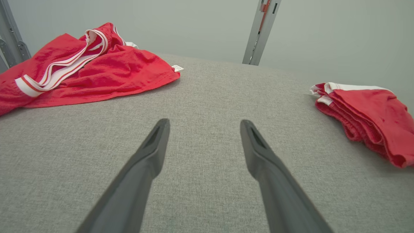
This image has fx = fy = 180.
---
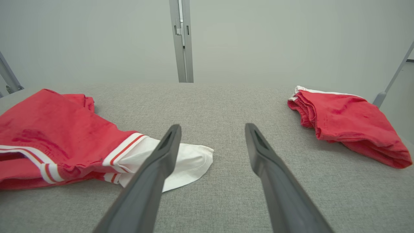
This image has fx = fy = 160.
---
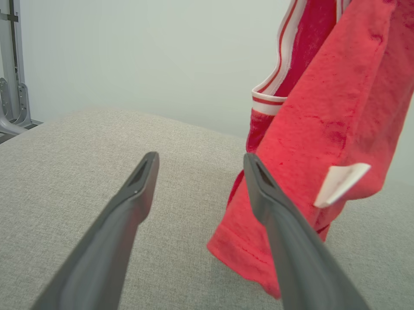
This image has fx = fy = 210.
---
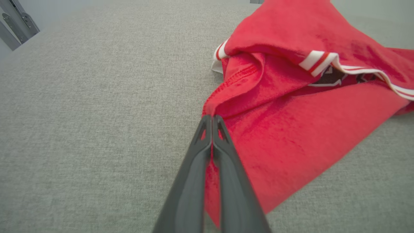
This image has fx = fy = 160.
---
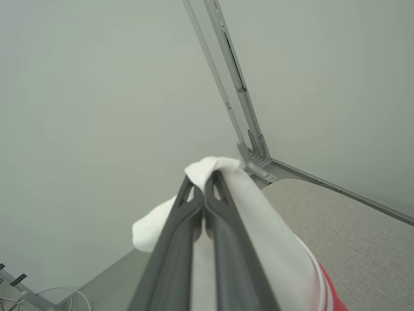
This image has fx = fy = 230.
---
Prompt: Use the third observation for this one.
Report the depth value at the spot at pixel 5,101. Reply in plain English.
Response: Relative to the camera, the spot at pixel 5,101 sits at a depth of 0.818 meters.

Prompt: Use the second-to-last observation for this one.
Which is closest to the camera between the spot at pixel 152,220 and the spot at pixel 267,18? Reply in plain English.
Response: Depth-wise, of the spot at pixel 152,220 and the spot at pixel 267,18, the nearer is the spot at pixel 152,220.

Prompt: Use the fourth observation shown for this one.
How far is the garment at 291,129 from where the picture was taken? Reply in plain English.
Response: The picture puts the garment at 291,129 at a depth of 0.127 meters.

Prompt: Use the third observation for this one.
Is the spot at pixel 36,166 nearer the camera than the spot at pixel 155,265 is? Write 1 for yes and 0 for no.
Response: 0

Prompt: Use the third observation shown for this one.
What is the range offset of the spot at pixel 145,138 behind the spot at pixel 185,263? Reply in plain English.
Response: The front-to-back separation from the spot at pixel 185,263 back to the spot at pixel 145,138 is 0.179 meters.

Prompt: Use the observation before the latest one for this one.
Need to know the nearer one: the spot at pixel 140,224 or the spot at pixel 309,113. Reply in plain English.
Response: When the spot at pixel 140,224 and the spot at pixel 309,113 are compared by distance to the camera, the closer is the spot at pixel 140,224.

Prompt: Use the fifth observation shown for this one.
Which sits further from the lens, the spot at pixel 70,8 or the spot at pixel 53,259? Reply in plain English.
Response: Of the spot at pixel 53,259 and the spot at pixel 70,8, the more distant from the viewpoint is the spot at pixel 53,259.

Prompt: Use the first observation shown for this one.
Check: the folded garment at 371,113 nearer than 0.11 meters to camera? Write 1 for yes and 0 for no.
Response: 0

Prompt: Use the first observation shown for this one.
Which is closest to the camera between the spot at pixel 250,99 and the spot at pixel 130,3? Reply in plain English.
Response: In the comparison between the spot at pixel 250,99 and the spot at pixel 130,3, the closer to the camera is the spot at pixel 250,99.

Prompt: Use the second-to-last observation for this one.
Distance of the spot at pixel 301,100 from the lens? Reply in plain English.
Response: The spot at pixel 301,100 sits 0.142 meters from the camera.

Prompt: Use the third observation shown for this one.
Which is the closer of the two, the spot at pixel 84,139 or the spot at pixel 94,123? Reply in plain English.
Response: Depth-wise, of the spot at pixel 84,139 and the spot at pixel 94,123, the nearer is the spot at pixel 84,139.

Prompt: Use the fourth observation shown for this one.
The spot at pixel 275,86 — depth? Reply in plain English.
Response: The picture puts the spot at pixel 275,86 at a depth of 0.132 meters.

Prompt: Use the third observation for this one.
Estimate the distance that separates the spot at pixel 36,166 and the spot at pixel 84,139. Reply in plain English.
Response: The vector from the spot at pixel 36,166 to the spot at pixel 84,139 has a length of 0.095 meters.

